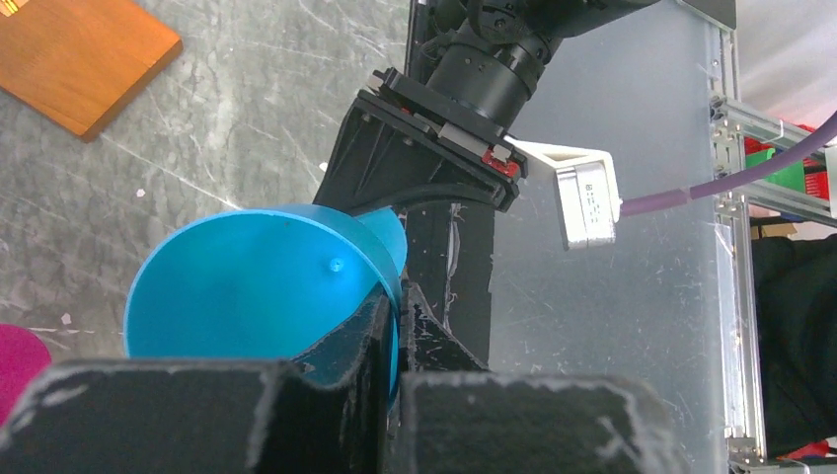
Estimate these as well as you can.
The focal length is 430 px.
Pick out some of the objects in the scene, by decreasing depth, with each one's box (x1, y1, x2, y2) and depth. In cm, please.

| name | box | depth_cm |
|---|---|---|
| green plastic basket | [746, 148, 805, 193] | 73.7 |
| brown wooden board | [0, 0, 183, 141] | 33.9 |

